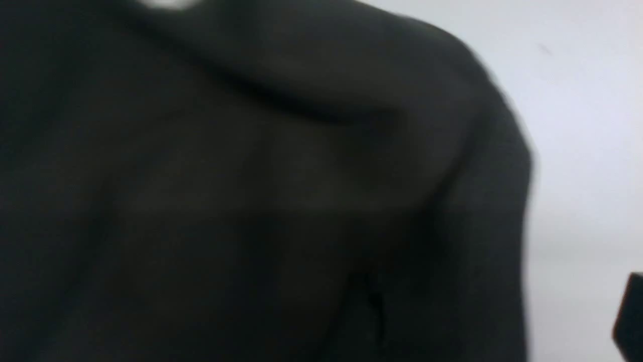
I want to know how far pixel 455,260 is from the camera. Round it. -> roughly 7 in
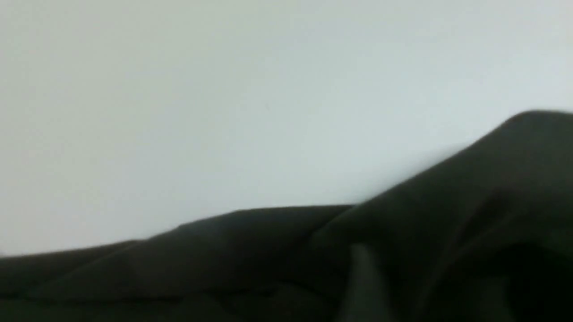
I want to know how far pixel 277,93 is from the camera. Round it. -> roughly 7 in
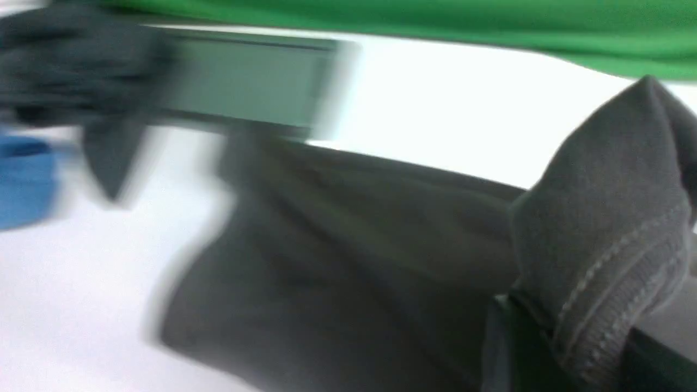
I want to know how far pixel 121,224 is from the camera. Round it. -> roughly 20 in
